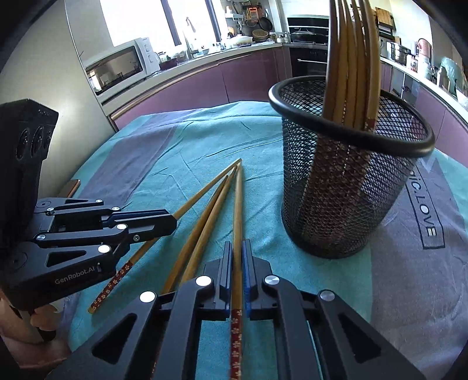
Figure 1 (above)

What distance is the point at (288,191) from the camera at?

Approximately 4.1 inches

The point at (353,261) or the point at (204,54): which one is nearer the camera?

The point at (353,261)

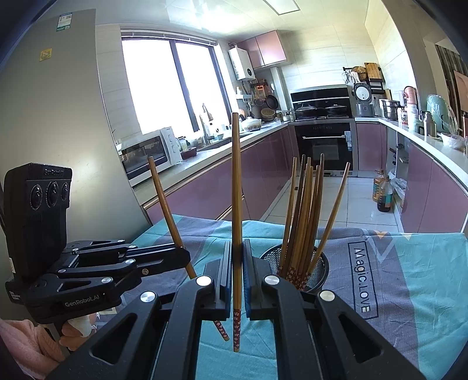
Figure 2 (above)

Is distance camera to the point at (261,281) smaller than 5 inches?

Yes

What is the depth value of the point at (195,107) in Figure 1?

Approximately 30.1 inches

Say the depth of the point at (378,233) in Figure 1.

Approximately 4.0 inches

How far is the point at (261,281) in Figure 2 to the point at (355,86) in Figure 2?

Approximately 102.7 inches

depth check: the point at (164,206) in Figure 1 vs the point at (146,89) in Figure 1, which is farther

The point at (146,89) in Figure 1

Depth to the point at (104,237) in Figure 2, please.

Approximately 17.8 inches

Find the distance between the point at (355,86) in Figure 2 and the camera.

Approximately 60.8 inches

